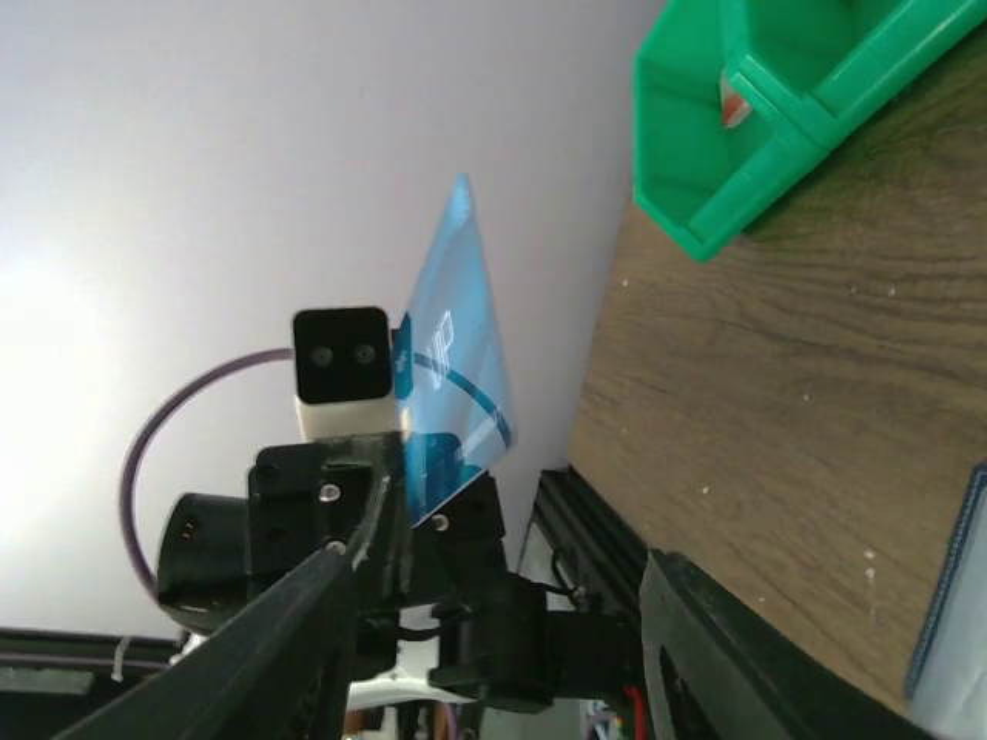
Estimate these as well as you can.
In the plane perpendicular to the gripper's axis, the tool must move to align with the blue VIP card by 1.0 cm to the left and 1.9 cm up.
The approach-axis offset between the TCP and the blue VIP card is 4.1 cm.
